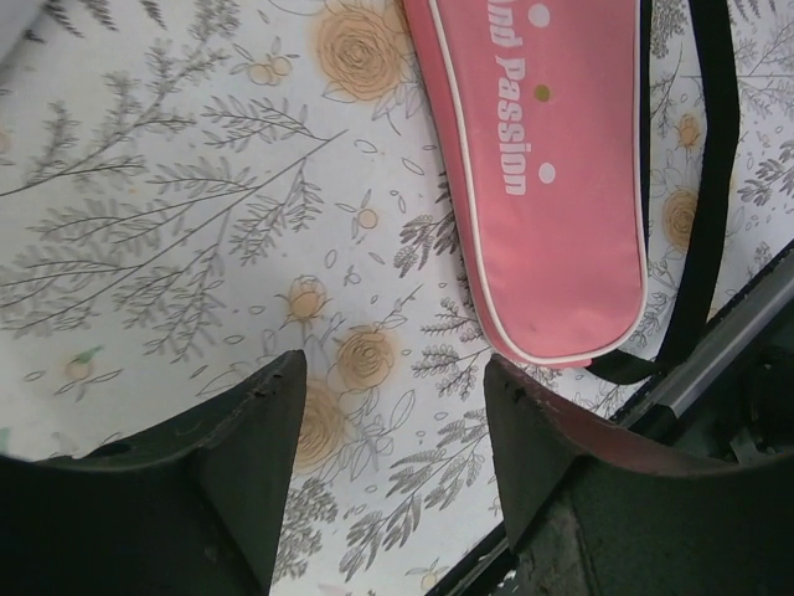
Where is the pink SPORT cover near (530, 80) left-right relative to the gripper fingers, and how far? Roughly is fine. Answer in a sentence.
Answer: The TCP must translate sideways to align with the pink SPORT cover, by 66 mm right.
How far is the pink SPORT cover beyond where the jaws currently end, along the gripper axis? Roughly is fine. Answer in a sentence.
Answer: The forward offset of the pink SPORT cover from the gripper's fingertips along the gripper's axis is 157 mm.
